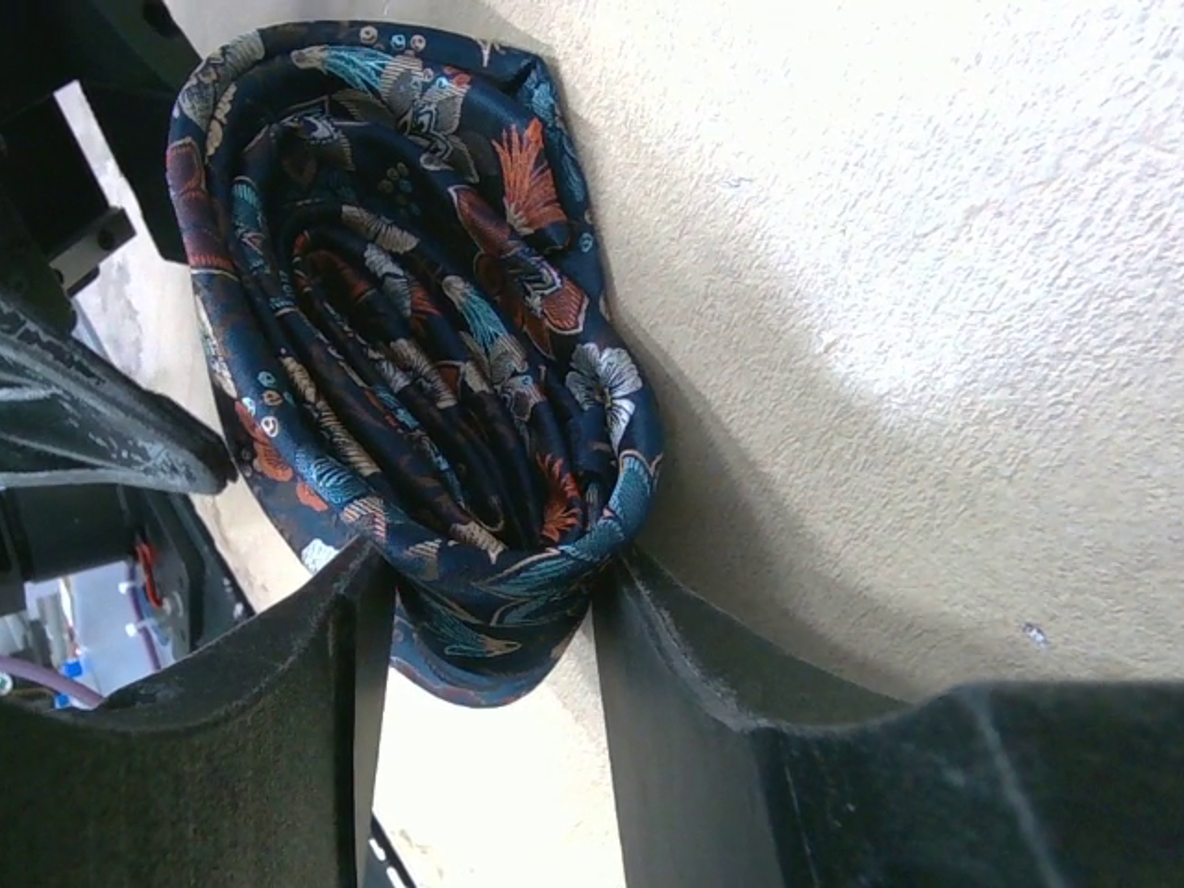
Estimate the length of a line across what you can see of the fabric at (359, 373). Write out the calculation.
Real size ≈ 7.0 cm
Opposite edges: (222, 417), (602, 297)
Size in pixels = √((602 − 222)² + (417 − 297)²) = 398 px
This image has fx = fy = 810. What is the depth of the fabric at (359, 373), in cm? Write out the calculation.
Distance from the camera = focal length × real size ÷ size in pixels = 810 × 7.0 ÷ 398 = 14.2 cm
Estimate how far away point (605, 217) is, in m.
0.139
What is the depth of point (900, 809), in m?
0.040
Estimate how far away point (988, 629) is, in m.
0.102
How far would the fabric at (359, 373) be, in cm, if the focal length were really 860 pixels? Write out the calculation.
Distance from the camera = focal length × real size ÷ size in pixels = 860 × 7.0 ÷ 398 = 15.1 cm
